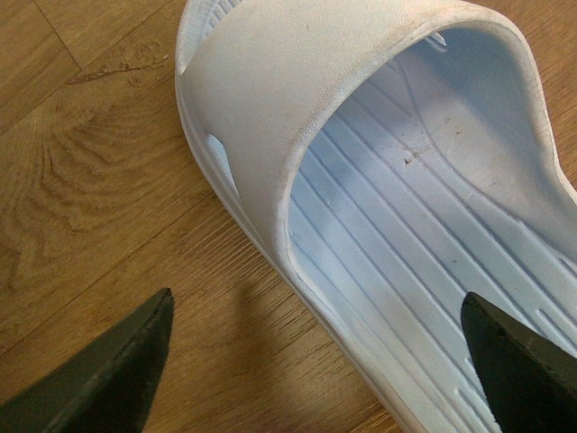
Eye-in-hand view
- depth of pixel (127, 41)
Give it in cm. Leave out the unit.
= 18.8
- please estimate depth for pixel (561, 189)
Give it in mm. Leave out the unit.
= 113
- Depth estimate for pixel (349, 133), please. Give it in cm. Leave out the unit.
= 14.1
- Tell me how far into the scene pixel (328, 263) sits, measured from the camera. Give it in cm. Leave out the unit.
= 13.4
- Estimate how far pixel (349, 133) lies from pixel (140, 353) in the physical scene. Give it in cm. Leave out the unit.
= 10.6
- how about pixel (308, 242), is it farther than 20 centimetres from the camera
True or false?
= False
